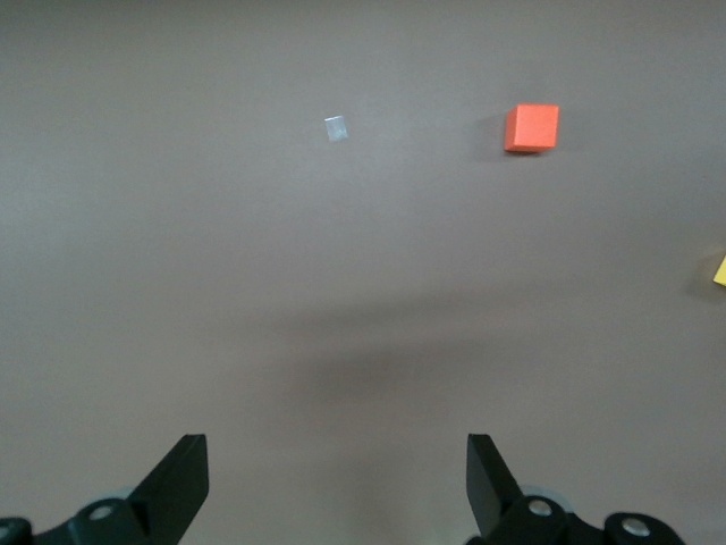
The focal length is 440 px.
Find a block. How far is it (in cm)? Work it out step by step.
Position in the image: (530, 131)
Edge pixels: (506, 127), (557, 127)
Apparent span = 557 - 506 = 51 px
True span: about 5.9 cm
Distance from the camera = focal length * true span / apparent span = 440 * 5.9 / 51 = 50.9 cm
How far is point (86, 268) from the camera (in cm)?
62.0
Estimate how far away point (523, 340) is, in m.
0.613
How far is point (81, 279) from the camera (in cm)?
62.3
